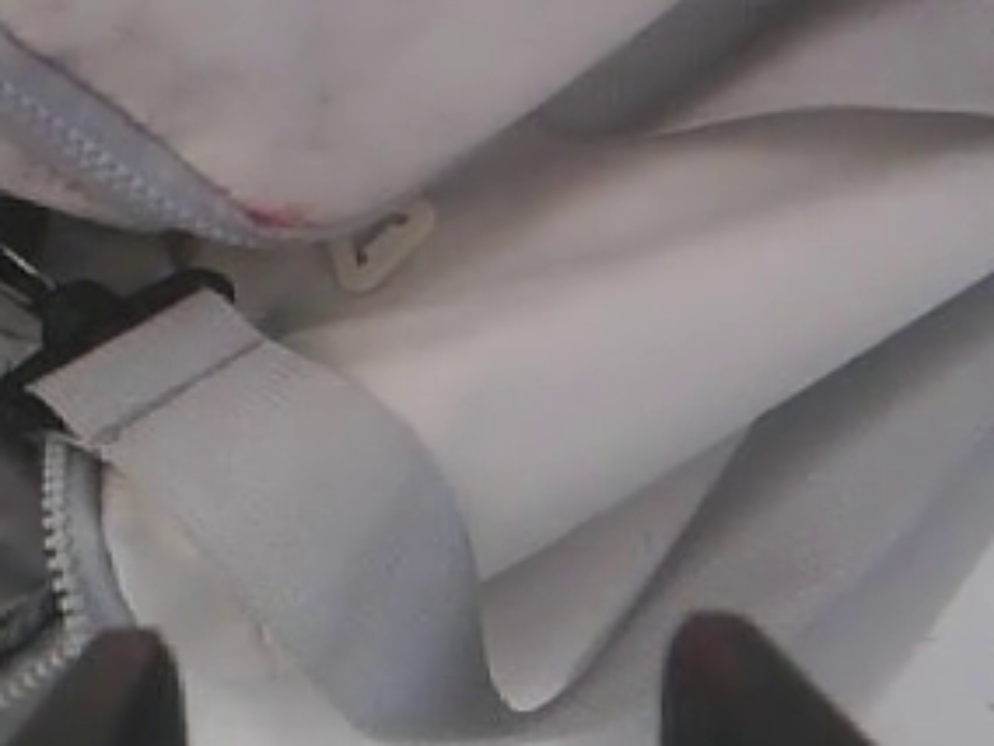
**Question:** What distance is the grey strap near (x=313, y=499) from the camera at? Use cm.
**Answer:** Roughly 26.0 centimeters

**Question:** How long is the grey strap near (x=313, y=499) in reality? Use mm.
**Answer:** Roughly 96 millimeters

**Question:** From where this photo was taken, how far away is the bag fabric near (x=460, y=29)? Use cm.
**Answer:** Roughly 28.2 centimeters

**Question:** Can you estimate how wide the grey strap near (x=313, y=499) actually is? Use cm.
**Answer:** Roughly 3.8 centimeters

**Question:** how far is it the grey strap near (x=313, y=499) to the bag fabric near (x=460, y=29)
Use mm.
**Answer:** Roughly 81 millimeters

